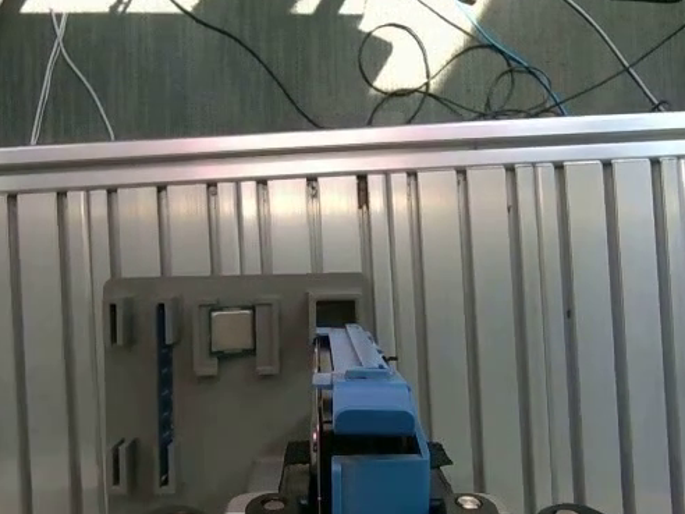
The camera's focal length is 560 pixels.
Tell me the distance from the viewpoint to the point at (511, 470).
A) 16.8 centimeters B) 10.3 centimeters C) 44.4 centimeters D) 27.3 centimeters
C) 44.4 centimeters
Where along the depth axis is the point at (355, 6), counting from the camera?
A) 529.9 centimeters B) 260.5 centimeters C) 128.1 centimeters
C) 128.1 centimeters
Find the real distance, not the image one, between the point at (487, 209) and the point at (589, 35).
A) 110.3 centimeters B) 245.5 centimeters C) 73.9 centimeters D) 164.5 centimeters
A) 110.3 centimeters
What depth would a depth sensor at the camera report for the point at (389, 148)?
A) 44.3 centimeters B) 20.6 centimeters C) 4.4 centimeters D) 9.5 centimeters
A) 44.3 centimeters
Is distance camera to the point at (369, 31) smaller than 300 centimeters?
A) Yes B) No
A) Yes
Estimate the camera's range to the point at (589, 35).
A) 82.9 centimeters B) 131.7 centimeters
B) 131.7 centimeters
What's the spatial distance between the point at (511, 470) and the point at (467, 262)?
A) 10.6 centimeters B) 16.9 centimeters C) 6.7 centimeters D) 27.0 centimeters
B) 16.9 centimeters
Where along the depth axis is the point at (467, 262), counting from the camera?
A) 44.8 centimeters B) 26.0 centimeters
A) 44.8 centimeters
